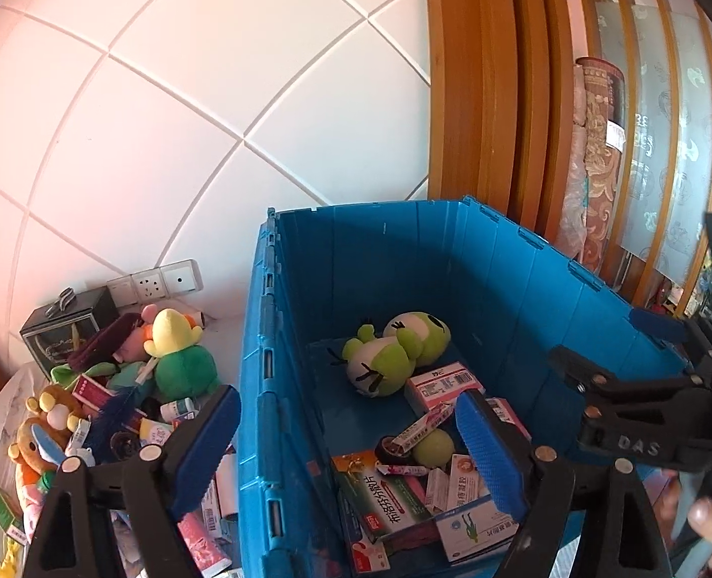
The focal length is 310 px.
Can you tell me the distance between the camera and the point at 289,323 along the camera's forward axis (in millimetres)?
338

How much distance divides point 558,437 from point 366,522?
30.0cm

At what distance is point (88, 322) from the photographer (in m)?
0.49

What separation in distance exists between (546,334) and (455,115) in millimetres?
513

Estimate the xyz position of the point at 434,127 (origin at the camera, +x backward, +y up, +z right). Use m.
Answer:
(-0.640, 0.381, 0.186)

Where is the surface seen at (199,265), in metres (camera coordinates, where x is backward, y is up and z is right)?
(-0.679, 0.060, -0.379)

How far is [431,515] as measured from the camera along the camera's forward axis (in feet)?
0.99

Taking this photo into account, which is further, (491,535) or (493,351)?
(493,351)

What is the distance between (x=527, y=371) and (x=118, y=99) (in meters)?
0.95

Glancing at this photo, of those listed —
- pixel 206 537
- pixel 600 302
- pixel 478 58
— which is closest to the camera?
pixel 206 537

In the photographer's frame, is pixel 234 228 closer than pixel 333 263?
No

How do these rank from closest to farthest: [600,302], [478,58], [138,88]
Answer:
1. [600,302]
2. [138,88]
3. [478,58]

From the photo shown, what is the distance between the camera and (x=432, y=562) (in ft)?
0.90

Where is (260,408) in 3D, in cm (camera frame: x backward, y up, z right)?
(-16.7, -7.0, -5.6)

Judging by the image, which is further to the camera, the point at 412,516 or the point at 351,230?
the point at 351,230

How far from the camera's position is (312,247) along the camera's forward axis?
576 mm

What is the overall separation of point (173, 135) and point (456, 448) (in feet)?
2.65

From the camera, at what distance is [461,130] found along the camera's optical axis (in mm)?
628

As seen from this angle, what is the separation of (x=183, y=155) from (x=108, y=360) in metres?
0.45

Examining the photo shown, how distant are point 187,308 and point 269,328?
59.7 centimetres

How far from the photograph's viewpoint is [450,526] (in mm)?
281

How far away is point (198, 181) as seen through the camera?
0.59 m

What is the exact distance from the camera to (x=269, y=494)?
0.12 meters
